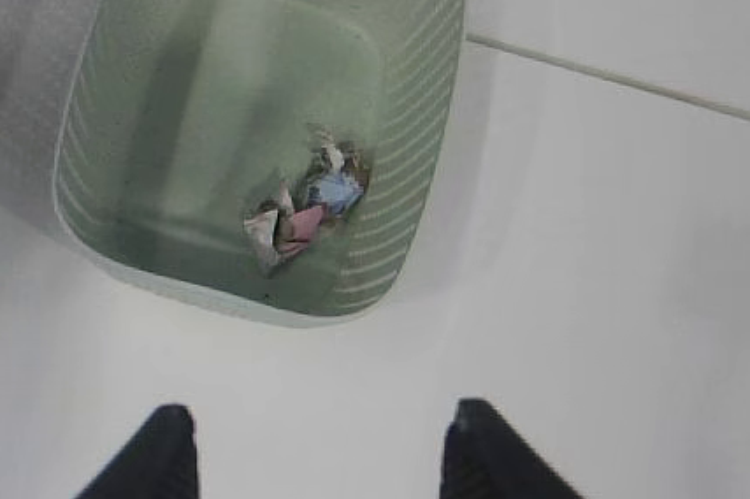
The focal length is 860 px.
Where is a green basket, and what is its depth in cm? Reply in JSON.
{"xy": [276, 6], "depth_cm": 47.7}
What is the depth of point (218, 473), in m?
0.41
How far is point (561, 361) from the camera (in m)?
0.46
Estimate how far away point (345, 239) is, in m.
0.45
